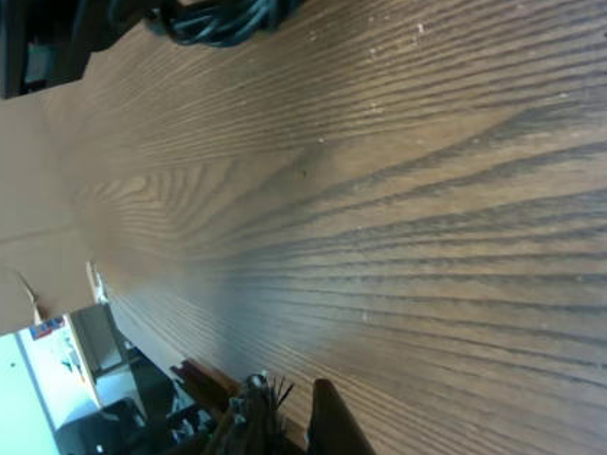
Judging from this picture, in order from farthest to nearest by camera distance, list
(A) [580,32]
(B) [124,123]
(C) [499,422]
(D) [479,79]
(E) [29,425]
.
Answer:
(E) [29,425] > (B) [124,123] > (C) [499,422] > (D) [479,79] > (A) [580,32]

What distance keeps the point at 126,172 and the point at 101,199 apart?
0.169 m

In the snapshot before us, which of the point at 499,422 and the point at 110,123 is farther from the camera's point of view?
the point at 110,123

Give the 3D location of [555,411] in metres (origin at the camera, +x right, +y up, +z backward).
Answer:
(0.081, -0.059, -0.148)

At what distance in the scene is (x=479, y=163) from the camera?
0.144 meters

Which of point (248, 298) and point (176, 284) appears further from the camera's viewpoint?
point (176, 284)

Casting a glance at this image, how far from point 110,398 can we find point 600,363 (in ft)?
13.421

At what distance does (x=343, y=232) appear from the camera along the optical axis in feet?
0.692

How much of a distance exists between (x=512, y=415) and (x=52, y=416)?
448.6cm

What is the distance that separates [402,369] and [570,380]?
0.076 m

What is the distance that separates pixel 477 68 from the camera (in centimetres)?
13.5

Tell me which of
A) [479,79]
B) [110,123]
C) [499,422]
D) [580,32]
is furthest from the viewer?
[110,123]

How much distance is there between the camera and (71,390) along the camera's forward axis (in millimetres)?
3882

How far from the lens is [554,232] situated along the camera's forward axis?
13.1cm

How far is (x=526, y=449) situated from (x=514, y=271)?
2.65 inches

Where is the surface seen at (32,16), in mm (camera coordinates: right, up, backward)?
(-74, 58, -126)

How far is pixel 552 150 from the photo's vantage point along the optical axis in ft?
0.410

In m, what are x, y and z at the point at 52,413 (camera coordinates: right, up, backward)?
(-2.070, -1.541, -3.810)

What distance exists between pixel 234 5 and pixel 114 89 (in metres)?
0.265

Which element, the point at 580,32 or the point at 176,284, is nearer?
the point at 580,32

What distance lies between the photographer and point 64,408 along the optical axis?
385.0 centimetres

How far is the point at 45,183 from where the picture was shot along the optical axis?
0.814 metres

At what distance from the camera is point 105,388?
11.935ft
